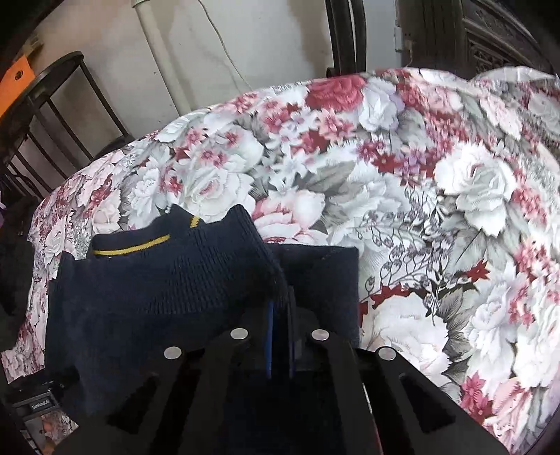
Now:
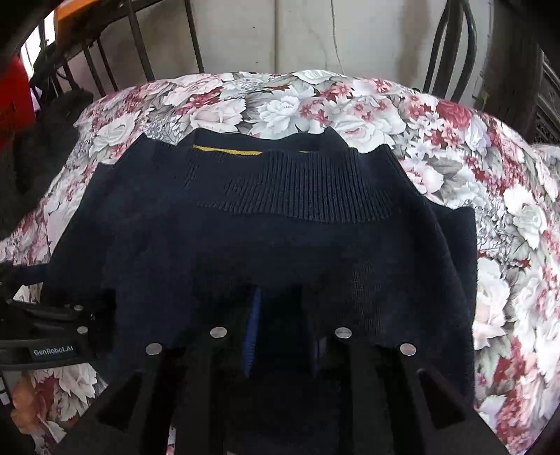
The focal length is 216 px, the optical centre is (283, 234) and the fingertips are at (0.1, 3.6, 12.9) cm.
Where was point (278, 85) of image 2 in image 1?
[143, 159]
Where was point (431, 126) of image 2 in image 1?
[298, 131]
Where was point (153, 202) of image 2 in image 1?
[83, 312]
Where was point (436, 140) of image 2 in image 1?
[312, 145]
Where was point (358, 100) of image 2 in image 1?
[204, 147]
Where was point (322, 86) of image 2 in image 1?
[179, 141]
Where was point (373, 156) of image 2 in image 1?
[220, 222]
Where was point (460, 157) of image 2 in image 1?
[350, 152]
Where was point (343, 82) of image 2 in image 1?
[193, 127]
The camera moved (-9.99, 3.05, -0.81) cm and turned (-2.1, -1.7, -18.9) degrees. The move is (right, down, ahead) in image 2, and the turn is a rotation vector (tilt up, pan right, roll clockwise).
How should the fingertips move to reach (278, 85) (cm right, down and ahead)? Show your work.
Same point in image 1: (143, 159)
Lens distortion: too large to triangulate
Estimated depth ≈ 18.6 cm
Right of the camera ≈ -0.5 cm
Down from the camera ≈ -15.7 cm
Offset = (right, down, depth) − fingertips = (-0.5, -15.7, 18.6) − (0.1, 3.6, 12.9) = (-0.6, -19.3, 5.7) cm
Between the fingers? no
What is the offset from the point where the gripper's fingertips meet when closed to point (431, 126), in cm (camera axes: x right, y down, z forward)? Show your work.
Same point in image 1: (298, 131)
Lens distortion: too large to triangulate
Estimated depth ≈ 15.3 cm
Right of the camera ≈ 14.4 cm
Down from the camera ≈ -10.5 cm
Offset = (right, down, depth) − fingertips = (14.4, -10.5, 15.3) − (0.1, 3.6, 12.9) = (14.3, -14.1, 2.4) cm
Between the fingers? no
